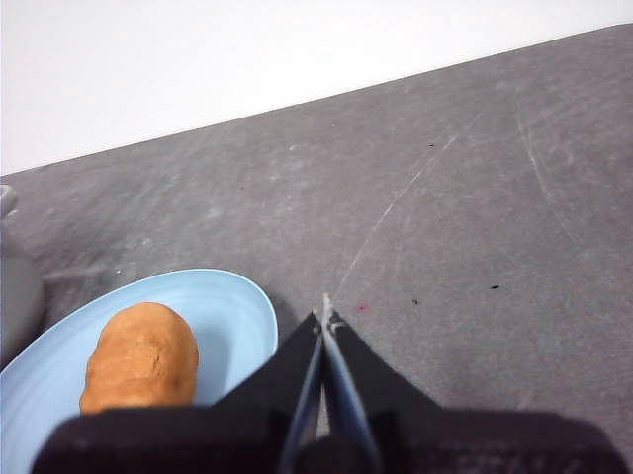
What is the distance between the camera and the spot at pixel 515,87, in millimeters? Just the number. 575
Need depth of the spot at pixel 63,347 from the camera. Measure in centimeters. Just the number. 33.0
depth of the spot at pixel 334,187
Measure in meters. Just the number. 0.470
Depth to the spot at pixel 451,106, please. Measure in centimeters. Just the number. 57.7
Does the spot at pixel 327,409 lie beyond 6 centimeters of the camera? Yep.
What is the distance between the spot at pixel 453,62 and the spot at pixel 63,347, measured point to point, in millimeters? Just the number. 668
